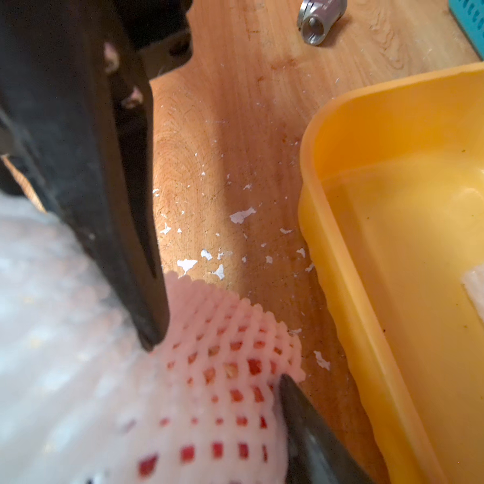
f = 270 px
Looking through the wrist camera, the vertical separation between the gripper's forward line and the yellow tray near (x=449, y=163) is 43 mm up.
To be level with the yellow tray, the gripper must still advance 139 mm.
Relative to the gripper, the yellow tray is on the right.
